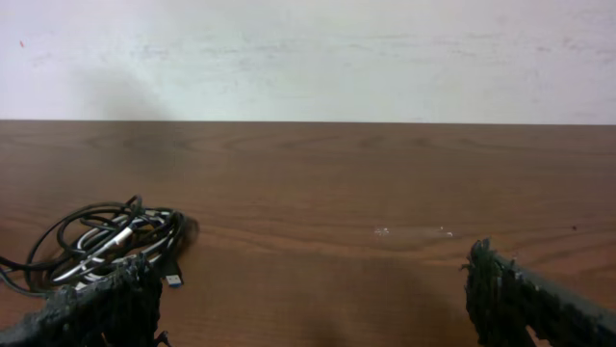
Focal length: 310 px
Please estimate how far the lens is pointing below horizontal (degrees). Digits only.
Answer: 32
